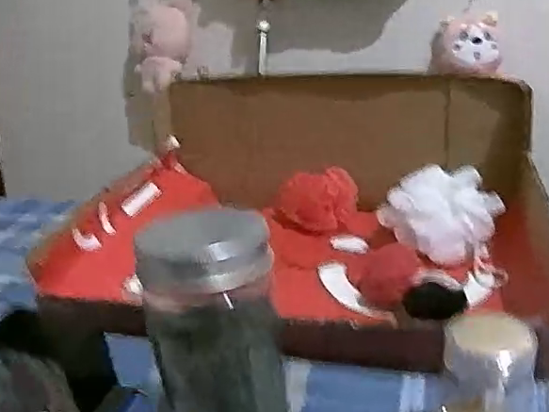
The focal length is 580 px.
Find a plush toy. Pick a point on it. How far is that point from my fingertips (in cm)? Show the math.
Where the fingertips would meet: pixel (368, 397), depth ≈ 12.9 cm
Plush toy: pixel (464, 45), depth ≈ 123.0 cm
Ahead = object depth - fingertip depth = 123.0 - 12.9 = 110.1 cm
Right of the fingertips ≈ 22.4 cm
Down from the fingertips ≈ -45.9 cm
Total distance = √(ahead² + right² + down²) = √(110.1² + 22.4² + (-45.9)²) = 121.4 cm
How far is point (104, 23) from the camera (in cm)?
140.6
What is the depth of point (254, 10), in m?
1.35
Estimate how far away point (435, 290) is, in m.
0.38
